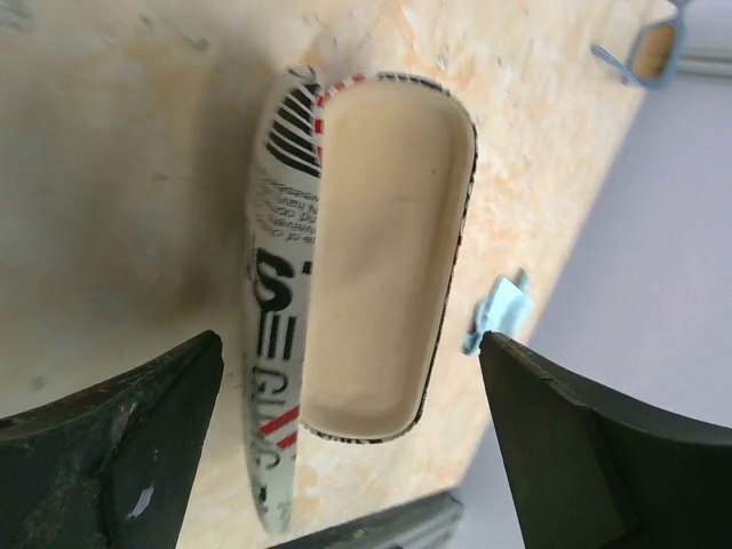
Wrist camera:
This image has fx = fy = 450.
sideways move needed to align with the light blue cloth at x=504, y=311?
A) right by 13.6 centimetres
B) left by 13.6 centimetres
-> A
How far does the hand have to reach forward to get level with the light blue cloth at x=504, y=311?
A) 11.1 centimetres
B) 16.7 centimetres
-> B
